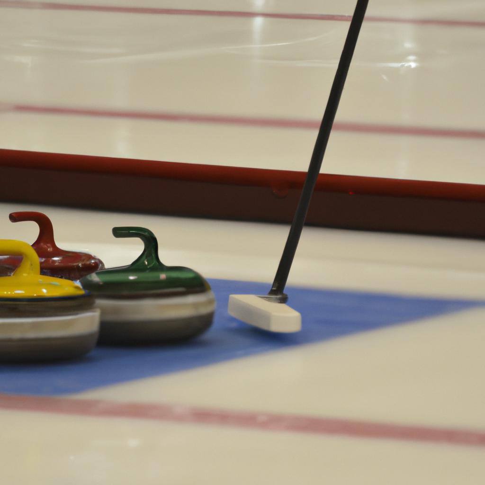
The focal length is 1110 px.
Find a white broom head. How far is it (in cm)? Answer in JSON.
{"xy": [264, 313], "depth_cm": 246.6}
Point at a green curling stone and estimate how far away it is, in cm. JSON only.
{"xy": [149, 298], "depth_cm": 225.5}
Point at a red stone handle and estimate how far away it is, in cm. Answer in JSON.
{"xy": [44, 233], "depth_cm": 259.0}
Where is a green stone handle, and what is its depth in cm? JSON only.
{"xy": [148, 250], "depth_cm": 233.4}
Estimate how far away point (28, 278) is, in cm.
217.0
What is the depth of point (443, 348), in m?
2.479
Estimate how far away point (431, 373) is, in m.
2.298
